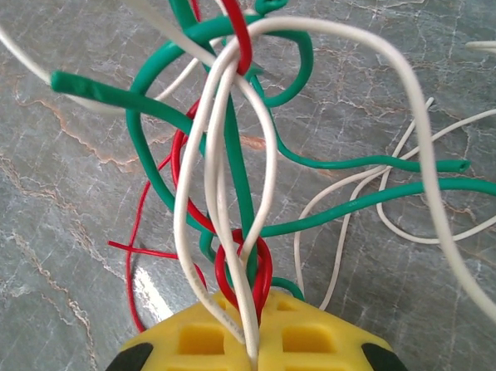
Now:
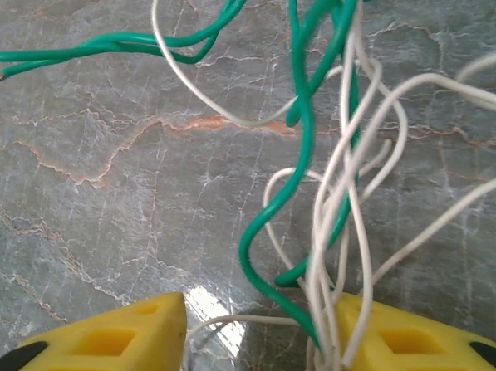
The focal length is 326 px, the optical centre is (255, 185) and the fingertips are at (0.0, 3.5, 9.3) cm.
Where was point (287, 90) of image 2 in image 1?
[331, 136]
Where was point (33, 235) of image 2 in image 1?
[43, 199]
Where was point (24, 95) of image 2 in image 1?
[56, 56]
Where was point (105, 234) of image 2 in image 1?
[124, 218]
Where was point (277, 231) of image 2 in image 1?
[301, 258]
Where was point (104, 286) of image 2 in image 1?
[114, 267]
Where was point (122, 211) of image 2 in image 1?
[146, 200]
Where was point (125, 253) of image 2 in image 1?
[142, 241]
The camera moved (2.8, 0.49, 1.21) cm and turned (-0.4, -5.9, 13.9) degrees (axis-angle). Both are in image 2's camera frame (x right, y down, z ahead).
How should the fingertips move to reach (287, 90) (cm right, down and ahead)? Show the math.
In image 1: (331, 136)
Lens distortion: small
Corrected for the turn = (331, 136) rotated by (0.4, 5.9, -13.9) degrees = (352, 111)
Shift in x = 352 − 287 = 65 px
Pixels from centre = 352 − 255 = 97 px
Depth = (focal length × move right − pixels from centre × move ahead) / shift = (326 × 2.8 − 97 × 1.21) / 65 = (912.8 − 117.37) / 65 = 795.43 / 65 = 12.2 cm
Right of the camera = (x − centre x) × depth / focal length = (287 − 255) × 12.2 / 326 = 1.2 cm
Down from the camera = (y − centre y) × depth / focal length = (90 − 185) × 12.2 / 326 = -3.6 cm
From the fingertips = (right, down, depth) − fingertips = (1.2, -3.6, 12.2) − (0.0, 3.5, 9.3) = (1.2, -7.1, 2.9) cm
If I closed now, would that point be between the fingertips? no
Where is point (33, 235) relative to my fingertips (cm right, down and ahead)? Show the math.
In image 1: (43, 199)
Lens distortion: small
Corrected for the turn = (43, 199) rotated by (0.4, 5.9, -13.9) degrees = (96, 240)
Shift in x = 96 − 33 = 63 px
Pixels from centre = 96 − 255 = -159 px
Depth = (focal length × move right − pixels from centre × move ahead) / shift = (326 × 2.8 − (-159) × 1.21) / 63 = (912.8 − (-192.39)) / 63 = 1105.19 / 63 = 17.5 cm
Right of the camera ≈ -12.1 cm
Down from the camera ≈ 2.7 cm
From the fingertips = (right, down, depth) − fingertips = (-12.1, 2.7, 17.5) − (0.0, 3.5, 9.3) = (-12.1, -0.8, 8.2) cm
If I closed now, would that point be between the fingertips? no
